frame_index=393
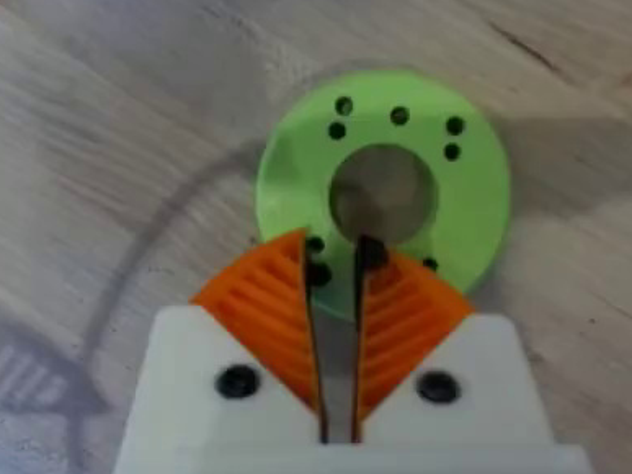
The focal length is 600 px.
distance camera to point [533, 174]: 8.6 in
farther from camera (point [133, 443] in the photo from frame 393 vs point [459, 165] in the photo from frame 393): point [459, 165] in the photo from frame 393
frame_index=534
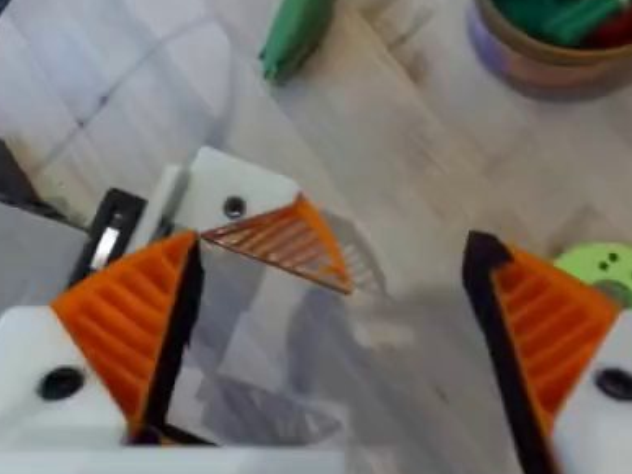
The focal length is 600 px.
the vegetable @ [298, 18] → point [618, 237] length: 10.8 in
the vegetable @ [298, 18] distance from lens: 16.7 in
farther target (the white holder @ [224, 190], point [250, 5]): point [250, 5]
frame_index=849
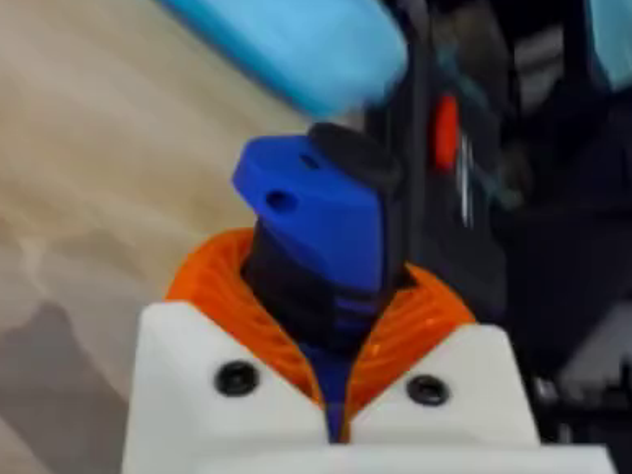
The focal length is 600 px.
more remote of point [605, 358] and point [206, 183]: point [605, 358]
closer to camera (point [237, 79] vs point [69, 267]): point [69, 267]
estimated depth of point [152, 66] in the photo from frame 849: 14.6 in
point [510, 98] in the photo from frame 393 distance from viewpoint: 8.5 in
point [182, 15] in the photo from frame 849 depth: 15.6 in
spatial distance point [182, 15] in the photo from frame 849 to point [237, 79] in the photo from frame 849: 2.3 in
